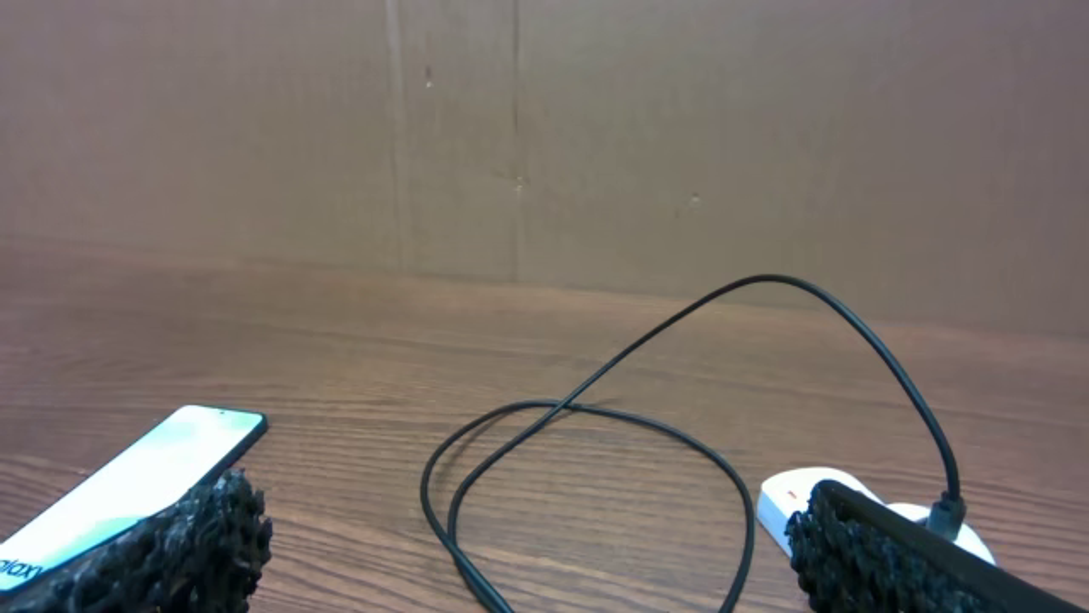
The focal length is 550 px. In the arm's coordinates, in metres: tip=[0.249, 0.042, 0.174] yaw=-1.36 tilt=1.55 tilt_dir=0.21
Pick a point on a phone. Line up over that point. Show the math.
Phone: pixel (182, 453)
Spot straight below the gripper: below the picture
Offset right in the picture ≈ -0.242 m
Offset up in the picture ≈ 0.218 m
Picture right, in the arm's axes = (cos(yaw), sin(yaw)) = (cos(-1.36), sin(-1.36)) = (0.209, -0.978)
Picture up, in the arm's axes = (-sin(yaw), cos(yaw)) = (0.978, 0.209)
Move = offset right × picture right + offset up × picture up = -0.242 × (0.209, -0.978) + 0.218 × (0.978, 0.209) = (0.163, 0.282) m
Target = tip + move = (0.249, 0.042) + (0.163, 0.282) = (0.412, 0.324) m
Length of the move = √(0.163² + 0.282²) = 0.326 m
Lined up to begin with (within 0.02 m)? 0.326 ≥ 0.02, so no
